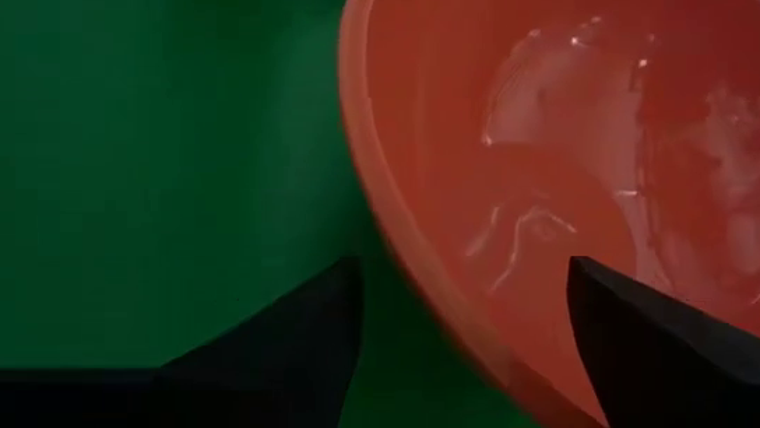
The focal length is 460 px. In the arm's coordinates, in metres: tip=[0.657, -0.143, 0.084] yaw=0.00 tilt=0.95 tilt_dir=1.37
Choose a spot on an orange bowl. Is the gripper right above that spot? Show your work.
Orange bowl: pixel (602, 111)
Spot straight below the gripper: (392, 349)
Offset right in the picture ≈ 0.087 m
Offset up in the picture ≈ 0.105 m
Picture right, in the arm's axes = (cos(yaw), sin(yaw)) = (cos(0.00), sin(0.00)) = (1.000, 0.000)
Picture up, in the arm's axes = (-sin(yaw), cos(yaw)) = (0.000, 1.000)
Move = offset right × picture right + offset up × picture up = 0.087 × (1.000, 0.000) + 0.105 × (0.000, 1.000) = (0.087, 0.105) m
Goal = tip + move = (0.657, -0.143) + (0.087, 0.105) = (0.744, -0.038) m
Distance to move = √(0.087² + 0.105²) = 0.136 m
Lined up (within 0.02 m)? 0.136 ≥ 0.02, so no
